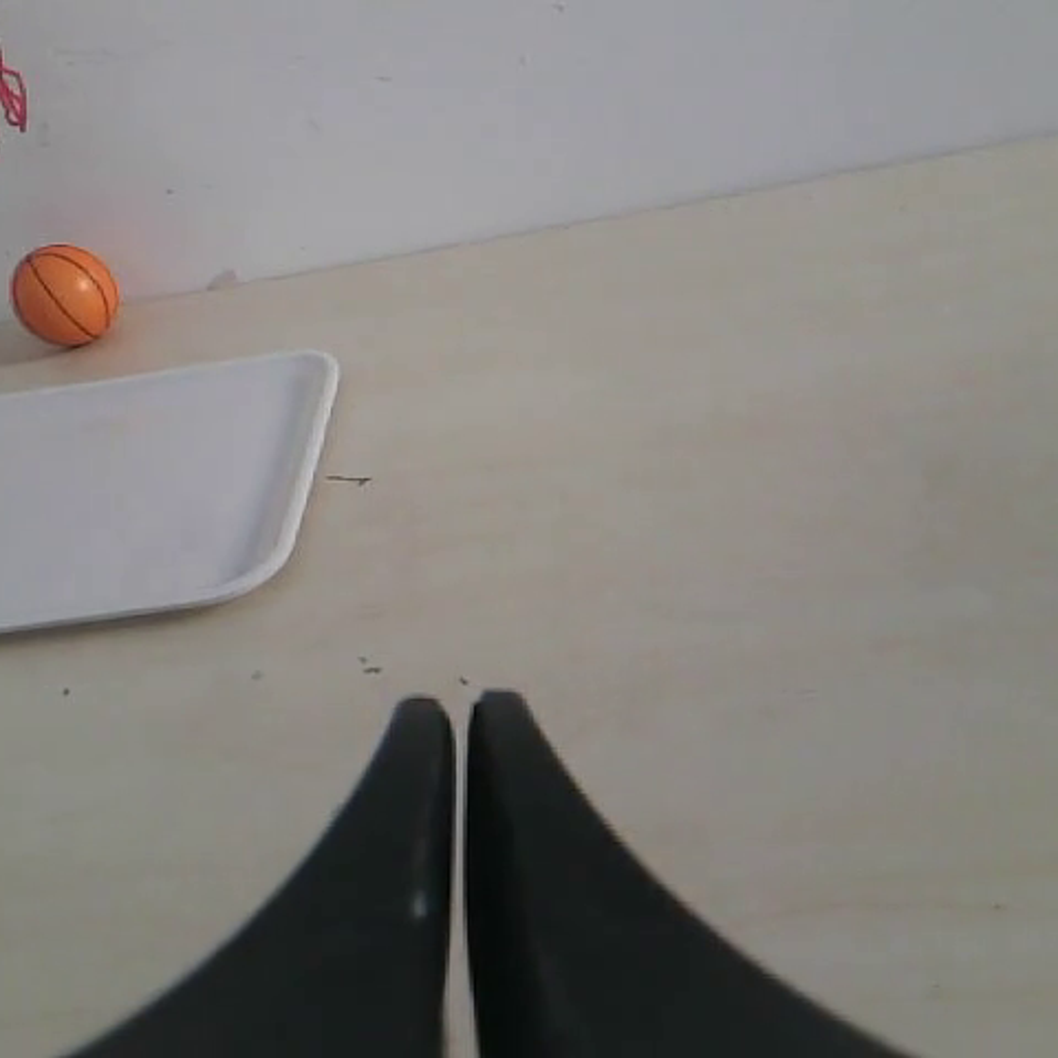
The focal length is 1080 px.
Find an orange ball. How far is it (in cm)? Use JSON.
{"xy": [62, 285], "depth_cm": 63.6}
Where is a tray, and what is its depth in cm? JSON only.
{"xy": [146, 494], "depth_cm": 50.5}
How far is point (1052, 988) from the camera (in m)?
0.25
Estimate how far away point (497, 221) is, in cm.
66.0
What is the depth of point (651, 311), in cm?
55.1
